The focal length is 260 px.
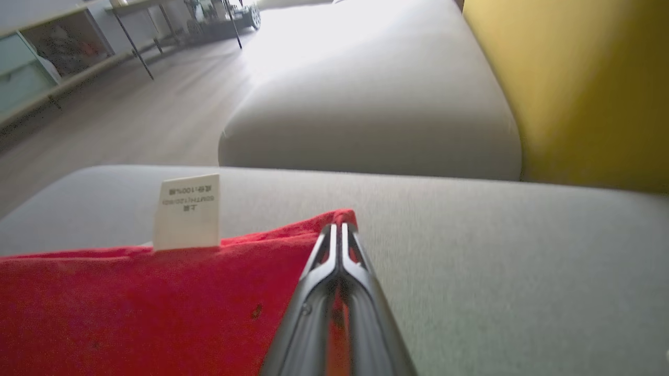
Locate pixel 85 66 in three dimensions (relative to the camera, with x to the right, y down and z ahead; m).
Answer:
(-1.854, -0.915, 1.853)

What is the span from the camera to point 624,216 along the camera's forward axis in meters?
0.251

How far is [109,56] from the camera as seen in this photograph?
1975 mm

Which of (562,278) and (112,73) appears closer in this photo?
(562,278)

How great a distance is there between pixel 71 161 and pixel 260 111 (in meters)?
1.361

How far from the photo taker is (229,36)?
2409 millimetres

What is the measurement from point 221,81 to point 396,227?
1.777 metres

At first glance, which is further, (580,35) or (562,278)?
(580,35)

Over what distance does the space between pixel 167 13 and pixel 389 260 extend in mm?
3128

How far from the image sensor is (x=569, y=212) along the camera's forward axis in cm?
25.8

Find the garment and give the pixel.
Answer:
[157,303]

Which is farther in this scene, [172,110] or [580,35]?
[172,110]

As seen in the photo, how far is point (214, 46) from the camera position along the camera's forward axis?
2.286 m

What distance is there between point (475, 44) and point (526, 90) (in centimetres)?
31.9

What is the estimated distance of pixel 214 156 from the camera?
110.2 cm

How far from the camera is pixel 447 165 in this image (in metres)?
0.437

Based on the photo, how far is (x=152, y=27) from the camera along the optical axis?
225.4cm

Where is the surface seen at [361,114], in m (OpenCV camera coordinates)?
(0.051, -0.134, 0.472)

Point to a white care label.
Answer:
[187, 212]
